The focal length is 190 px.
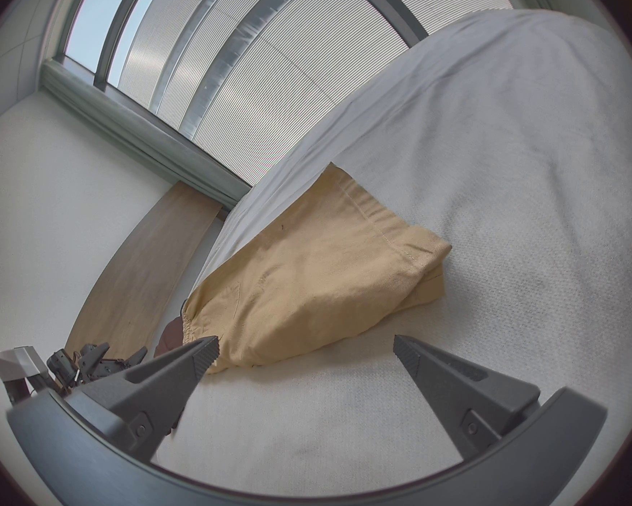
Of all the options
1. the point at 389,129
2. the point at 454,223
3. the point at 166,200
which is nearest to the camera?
the point at 454,223

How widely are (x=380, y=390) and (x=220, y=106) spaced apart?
4.514 ft

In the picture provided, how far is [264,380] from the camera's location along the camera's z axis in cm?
18.8

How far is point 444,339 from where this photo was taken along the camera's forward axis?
0.095m

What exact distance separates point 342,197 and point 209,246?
115.4 cm

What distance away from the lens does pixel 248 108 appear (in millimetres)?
885

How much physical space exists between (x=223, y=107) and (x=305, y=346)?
1.312 metres

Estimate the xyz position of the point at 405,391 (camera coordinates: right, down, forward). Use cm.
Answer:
(5.6, 8.5, 9.5)

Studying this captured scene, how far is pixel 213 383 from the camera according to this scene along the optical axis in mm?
266

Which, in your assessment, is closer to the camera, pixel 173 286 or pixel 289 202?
pixel 289 202

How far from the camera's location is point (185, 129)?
954 millimetres

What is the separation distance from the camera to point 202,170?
104.8 cm

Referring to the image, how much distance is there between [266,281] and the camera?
24.0 cm

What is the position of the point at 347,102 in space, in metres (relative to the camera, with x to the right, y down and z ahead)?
(0.138, -0.604, 0.626)

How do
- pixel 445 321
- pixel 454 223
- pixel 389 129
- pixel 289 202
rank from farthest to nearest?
pixel 289 202 → pixel 389 129 → pixel 454 223 → pixel 445 321

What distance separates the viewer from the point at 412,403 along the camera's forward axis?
0.088 metres

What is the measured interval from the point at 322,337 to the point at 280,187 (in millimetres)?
481

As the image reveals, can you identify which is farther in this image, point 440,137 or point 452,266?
point 440,137

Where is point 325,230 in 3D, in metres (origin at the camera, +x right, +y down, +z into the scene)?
(0.013, -0.029, 0.239)

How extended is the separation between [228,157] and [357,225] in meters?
1.289

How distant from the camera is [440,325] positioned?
0.101m

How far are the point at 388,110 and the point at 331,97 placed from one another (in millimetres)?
791

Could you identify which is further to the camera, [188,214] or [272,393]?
[188,214]
